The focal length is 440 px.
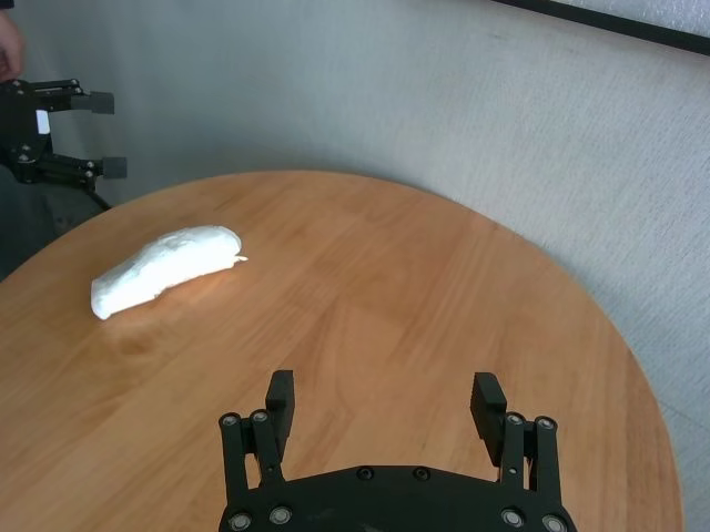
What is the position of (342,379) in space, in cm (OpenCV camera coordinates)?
(-1.0, 9.1, 35.7)

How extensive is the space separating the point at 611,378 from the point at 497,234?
0.215 m

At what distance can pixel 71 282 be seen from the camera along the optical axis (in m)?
0.405

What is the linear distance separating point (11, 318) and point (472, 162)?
0.506 meters

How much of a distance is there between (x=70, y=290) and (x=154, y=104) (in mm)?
817

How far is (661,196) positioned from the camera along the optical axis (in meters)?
0.426

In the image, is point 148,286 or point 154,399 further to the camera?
point 148,286

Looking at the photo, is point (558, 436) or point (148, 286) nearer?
point (558, 436)

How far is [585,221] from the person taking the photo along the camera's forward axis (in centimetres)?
48.6

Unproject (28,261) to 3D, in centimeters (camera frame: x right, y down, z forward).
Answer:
(-31.6, -0.7, 41.9)

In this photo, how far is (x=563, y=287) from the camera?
1.557 ft

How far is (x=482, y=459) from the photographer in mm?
317

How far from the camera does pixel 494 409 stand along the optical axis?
15.3 cm

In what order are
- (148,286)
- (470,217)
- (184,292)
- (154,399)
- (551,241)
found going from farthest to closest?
1. (470,217)
2. (551,241)
3. (184,292)
4. (148,286)
5. (154,399)

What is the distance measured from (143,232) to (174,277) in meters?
0.113

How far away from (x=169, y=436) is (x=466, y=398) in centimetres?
22.7

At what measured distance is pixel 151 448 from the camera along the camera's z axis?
0.298 meters

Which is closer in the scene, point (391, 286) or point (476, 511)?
point (476, 511)

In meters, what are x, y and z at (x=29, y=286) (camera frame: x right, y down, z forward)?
(-0.297, 0.016, 0.395)

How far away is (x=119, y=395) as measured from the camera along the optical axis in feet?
1.067

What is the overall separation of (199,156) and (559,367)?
2.991 ft

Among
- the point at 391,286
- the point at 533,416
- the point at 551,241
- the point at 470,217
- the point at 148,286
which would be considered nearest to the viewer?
the point at 533,416

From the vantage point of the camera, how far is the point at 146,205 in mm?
506
